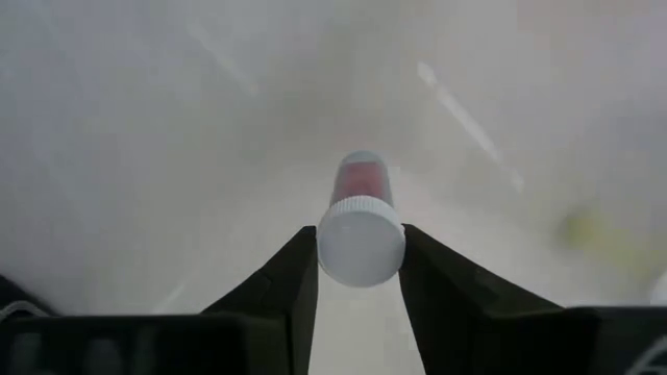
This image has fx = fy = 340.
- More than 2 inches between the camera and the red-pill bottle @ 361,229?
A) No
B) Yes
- B)
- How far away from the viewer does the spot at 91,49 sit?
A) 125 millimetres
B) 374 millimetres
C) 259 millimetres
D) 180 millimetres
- D)
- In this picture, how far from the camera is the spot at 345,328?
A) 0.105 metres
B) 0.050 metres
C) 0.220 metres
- C)
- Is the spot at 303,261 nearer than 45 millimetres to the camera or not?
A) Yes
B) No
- B)
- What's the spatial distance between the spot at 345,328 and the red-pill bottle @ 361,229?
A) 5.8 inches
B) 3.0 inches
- A)
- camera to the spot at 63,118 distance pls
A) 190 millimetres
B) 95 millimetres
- A)
